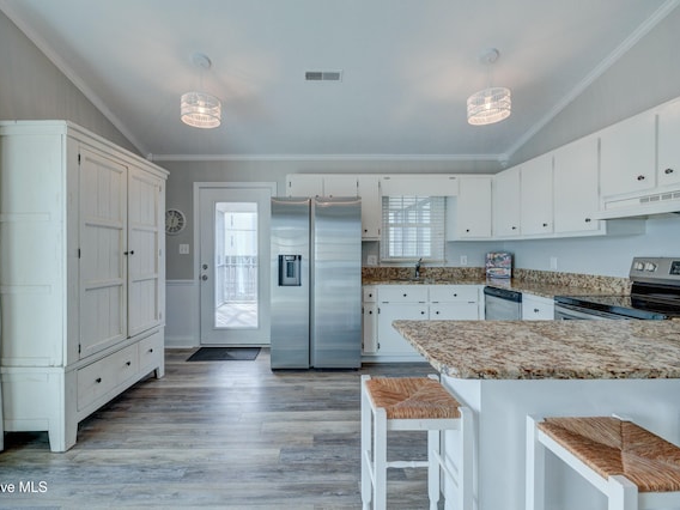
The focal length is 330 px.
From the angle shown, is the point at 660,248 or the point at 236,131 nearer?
the point at 660,248

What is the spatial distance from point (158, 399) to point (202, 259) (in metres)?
1.85

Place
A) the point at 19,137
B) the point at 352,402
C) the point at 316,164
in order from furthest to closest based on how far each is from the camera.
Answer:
the point at 316,164 > the point at 352,402 > the point at 19,137

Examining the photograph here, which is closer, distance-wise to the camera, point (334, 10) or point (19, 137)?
point (19, 137)

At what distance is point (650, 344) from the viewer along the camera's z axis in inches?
44.7

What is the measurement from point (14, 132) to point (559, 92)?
4306 millimetres

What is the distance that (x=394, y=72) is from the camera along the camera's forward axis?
2.84 meters

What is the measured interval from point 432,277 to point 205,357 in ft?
9.48

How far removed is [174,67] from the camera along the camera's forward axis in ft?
8.78

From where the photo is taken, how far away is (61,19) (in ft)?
7.32

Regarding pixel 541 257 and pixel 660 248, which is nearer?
pixel 660 248

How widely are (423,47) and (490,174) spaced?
6.92 feet

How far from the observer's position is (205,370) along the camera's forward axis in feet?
10.8

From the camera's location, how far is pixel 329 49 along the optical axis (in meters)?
2.58

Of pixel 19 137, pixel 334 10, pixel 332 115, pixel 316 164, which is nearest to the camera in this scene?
pixel 19 137

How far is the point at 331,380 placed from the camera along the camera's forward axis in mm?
3158

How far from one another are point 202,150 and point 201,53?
1516mm

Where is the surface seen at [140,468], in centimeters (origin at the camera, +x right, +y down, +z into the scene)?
(-114, 122, 181)

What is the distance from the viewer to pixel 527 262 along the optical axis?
3.87 metres

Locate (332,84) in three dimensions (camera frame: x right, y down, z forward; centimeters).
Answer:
(-8, -154, 295)

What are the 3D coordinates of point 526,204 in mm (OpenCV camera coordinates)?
(1861, -512, 3392)

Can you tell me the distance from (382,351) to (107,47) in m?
3.70

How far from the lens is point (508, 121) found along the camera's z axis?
3.57m
